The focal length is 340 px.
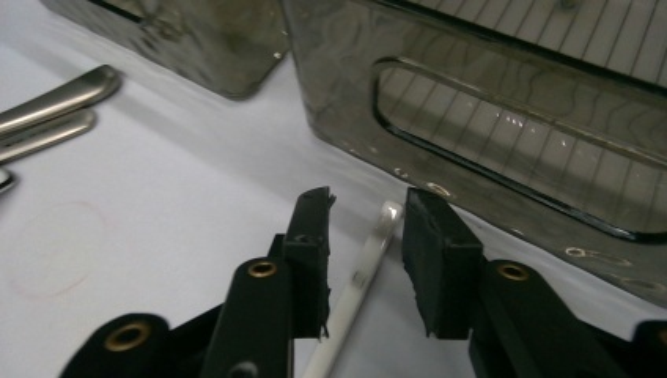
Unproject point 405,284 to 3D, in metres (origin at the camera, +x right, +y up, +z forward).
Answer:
(0.025, -0.034, 0.120)

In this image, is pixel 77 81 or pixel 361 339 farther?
pixel 77 81

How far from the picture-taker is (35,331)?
0.408ft

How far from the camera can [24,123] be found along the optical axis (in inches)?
6.23

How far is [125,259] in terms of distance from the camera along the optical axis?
0.133 m

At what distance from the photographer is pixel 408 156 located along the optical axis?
120 mm

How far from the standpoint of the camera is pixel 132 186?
0.477 ft

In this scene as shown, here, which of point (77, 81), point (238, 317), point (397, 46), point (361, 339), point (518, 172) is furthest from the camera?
point (77, 81)

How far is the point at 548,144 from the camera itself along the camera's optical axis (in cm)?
13.7

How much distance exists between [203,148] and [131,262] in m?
0.054

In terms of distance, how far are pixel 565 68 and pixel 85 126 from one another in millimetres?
185

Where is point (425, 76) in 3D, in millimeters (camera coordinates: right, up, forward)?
(23, 28, 85)

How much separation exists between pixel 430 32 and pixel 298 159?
82 millimetres

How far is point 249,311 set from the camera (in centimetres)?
5.6

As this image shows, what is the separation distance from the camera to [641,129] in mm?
65

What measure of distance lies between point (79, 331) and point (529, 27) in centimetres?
23.2

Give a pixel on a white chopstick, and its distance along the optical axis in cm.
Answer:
(362, 284), 12.1 cm

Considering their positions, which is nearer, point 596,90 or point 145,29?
point 596,90
